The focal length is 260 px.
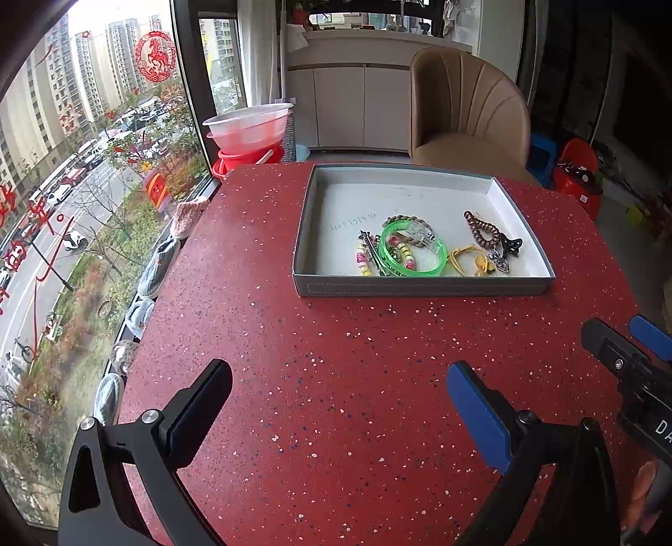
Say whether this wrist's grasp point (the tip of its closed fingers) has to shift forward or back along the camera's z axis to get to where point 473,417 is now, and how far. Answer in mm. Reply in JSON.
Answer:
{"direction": "back", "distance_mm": 53}

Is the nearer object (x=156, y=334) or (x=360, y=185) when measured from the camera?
(x=156, y=334)

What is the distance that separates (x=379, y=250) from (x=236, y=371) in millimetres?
181

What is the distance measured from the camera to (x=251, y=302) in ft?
0.826

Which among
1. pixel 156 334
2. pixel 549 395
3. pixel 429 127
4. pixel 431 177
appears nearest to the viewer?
pixel 549 395

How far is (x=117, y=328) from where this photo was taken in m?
0.617

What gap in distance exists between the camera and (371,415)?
0.609 ft

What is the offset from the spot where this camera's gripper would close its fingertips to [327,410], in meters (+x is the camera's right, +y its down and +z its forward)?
(-0.009, 0.063, 0.059)

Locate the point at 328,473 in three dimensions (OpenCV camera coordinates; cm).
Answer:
(-0.8, 14.1, 15.8)

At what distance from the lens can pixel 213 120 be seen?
0.848 metres

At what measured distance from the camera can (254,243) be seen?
303mm

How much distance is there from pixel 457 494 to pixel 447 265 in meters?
0.228

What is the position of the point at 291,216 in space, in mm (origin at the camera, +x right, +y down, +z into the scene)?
(-63, -94, 332)

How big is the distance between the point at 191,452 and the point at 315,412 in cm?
13.6

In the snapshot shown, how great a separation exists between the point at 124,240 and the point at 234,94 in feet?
3.666

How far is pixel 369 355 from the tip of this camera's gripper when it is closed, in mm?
94

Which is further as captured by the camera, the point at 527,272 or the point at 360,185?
the point at 360,185

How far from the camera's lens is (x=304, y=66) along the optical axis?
1042 millimetres

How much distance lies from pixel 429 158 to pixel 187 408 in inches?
32.46

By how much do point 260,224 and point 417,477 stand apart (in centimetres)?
32.8

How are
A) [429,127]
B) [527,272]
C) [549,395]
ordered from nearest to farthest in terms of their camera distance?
[549,395] → [527,272] → [429,127]

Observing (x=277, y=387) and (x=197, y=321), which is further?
(x=197, y=321)

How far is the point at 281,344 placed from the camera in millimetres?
225

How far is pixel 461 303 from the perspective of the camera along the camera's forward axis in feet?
0.804

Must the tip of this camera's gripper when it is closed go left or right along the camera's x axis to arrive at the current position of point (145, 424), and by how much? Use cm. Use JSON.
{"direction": "left", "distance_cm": 6.1}

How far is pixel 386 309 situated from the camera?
24.4 centimetres

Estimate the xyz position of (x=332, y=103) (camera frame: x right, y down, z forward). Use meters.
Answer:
(-0.038, -1.074, 1.245)
